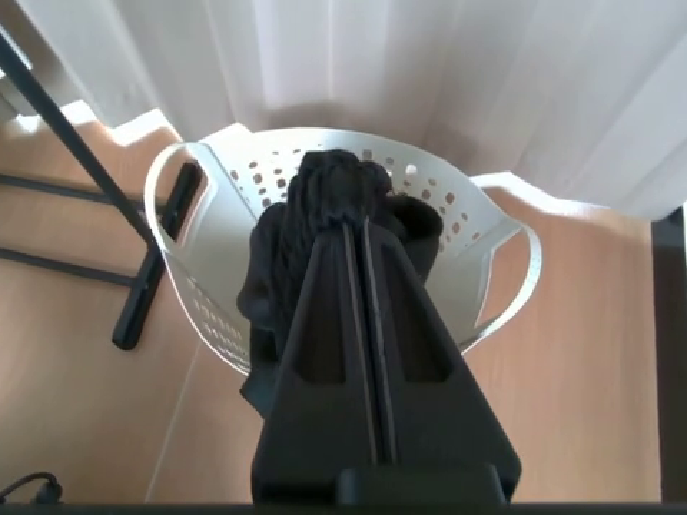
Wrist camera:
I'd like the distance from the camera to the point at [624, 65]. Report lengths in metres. 0.65 m
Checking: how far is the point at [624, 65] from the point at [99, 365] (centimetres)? 96 cm
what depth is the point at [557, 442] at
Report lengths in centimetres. 81 cm
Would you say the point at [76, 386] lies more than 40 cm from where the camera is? yes
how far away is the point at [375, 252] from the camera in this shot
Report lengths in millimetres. 102 mm
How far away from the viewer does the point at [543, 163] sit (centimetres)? 88 cm
